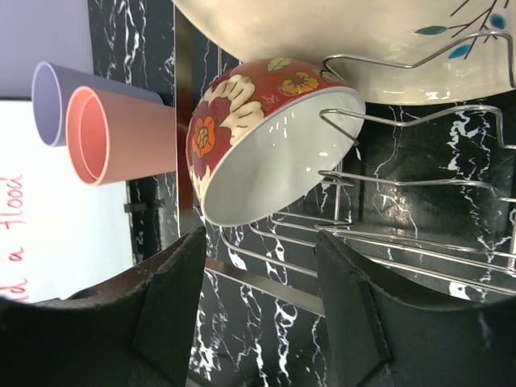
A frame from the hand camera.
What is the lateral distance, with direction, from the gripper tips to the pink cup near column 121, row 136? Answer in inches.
4.4 in to the left
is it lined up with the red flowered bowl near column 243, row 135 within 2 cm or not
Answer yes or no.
no
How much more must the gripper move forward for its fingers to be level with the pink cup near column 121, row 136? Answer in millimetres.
approx. 123 mm
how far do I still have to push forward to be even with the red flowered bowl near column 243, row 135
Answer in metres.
approx. 0.032 m
